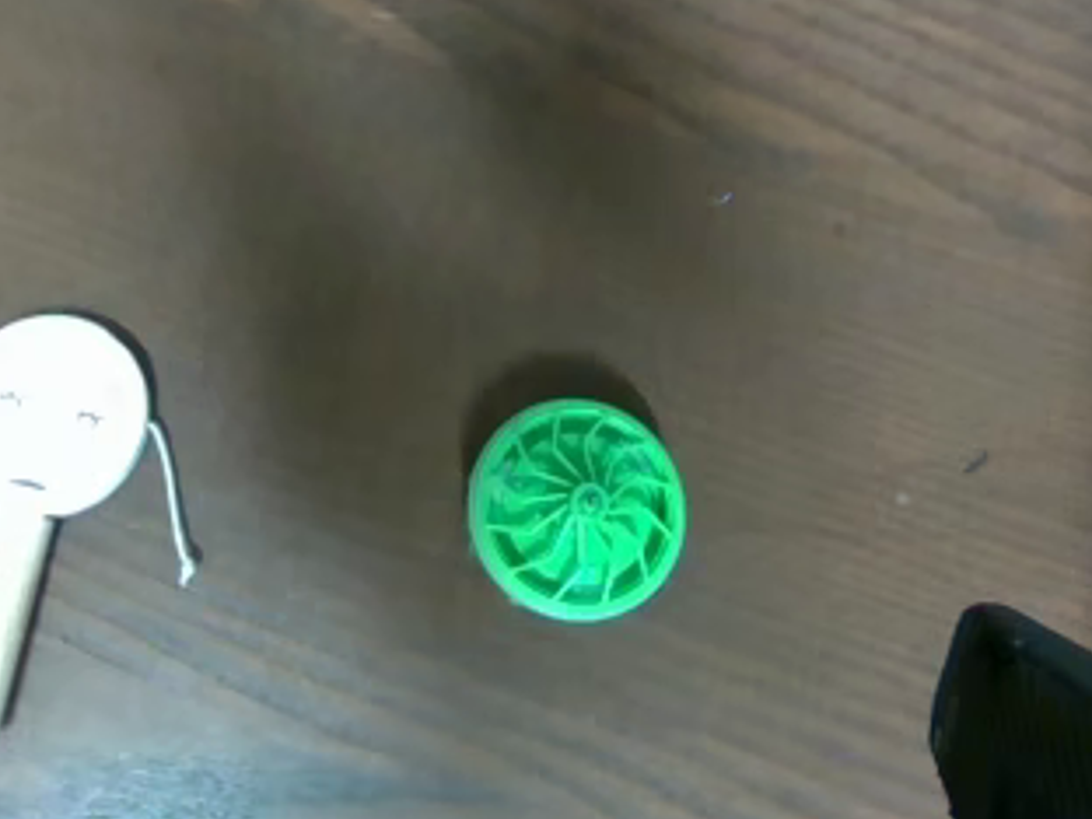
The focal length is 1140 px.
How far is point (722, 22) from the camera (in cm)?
33.5
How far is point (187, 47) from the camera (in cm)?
32.4
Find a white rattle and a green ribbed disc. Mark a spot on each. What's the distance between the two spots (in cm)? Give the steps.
White rattle: at (47, 421), depth ≈ 28.3 cm
Green ribbed disc: at (575, 519), depth ≈ 26.5 cm
Offset in the image plane ≈ 13.0 cm
Depth offset = 28.3 - 26.5 = 1.8 cm
Distance = sqrt(offset in the image plane^2 + depth offset^2) = sqrt(13.0^2 + 1.8^2) = 13.1 cm
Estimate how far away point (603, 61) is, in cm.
33.0
